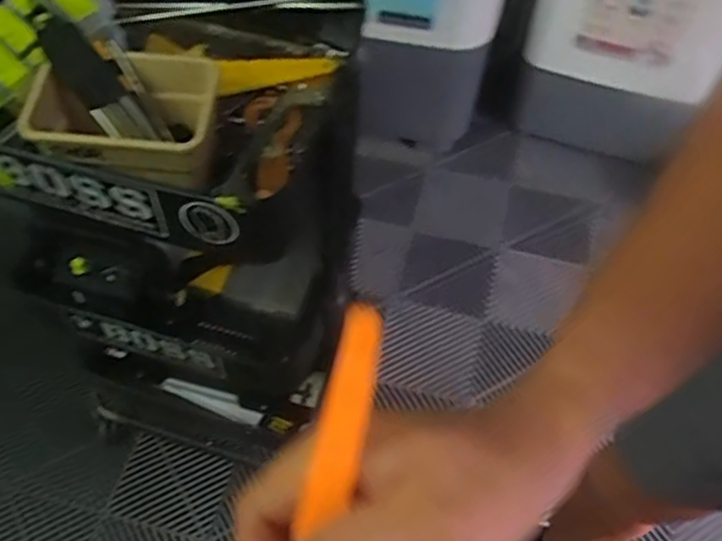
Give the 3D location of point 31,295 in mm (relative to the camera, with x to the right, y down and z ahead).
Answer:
(-422, 34, 841)

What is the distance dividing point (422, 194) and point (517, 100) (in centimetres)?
33.7

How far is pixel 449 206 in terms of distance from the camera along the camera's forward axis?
1.599 meters

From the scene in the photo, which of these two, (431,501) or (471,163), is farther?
(471,163)

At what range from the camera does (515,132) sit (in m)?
1.730

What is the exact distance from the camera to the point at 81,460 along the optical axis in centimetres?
116.4

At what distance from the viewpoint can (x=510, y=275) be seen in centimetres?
149.8

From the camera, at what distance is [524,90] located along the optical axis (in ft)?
5.601

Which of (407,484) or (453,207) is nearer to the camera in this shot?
(407,484)

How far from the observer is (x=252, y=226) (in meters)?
0.588

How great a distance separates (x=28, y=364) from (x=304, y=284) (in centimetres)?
63.2

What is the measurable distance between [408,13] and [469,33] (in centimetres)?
14.6

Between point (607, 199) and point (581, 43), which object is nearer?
point (581, 43)

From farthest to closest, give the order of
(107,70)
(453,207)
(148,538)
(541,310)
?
(453,207) → (541,310) → (148,538) → (107,70)

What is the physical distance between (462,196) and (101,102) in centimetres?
107.9

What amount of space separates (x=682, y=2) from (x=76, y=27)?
3.690 feet

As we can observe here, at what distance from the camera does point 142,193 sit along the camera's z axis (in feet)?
1.927

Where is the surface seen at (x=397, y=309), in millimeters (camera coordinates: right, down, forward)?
(75, 90, 1426)

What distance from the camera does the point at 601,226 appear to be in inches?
62.16

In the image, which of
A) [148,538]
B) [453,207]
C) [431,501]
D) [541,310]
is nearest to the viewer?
[431,501]

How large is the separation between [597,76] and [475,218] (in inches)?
14.30

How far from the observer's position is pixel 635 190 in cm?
163.2

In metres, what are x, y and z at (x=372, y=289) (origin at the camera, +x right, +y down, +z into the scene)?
(0.023, 0.048, 1.439)
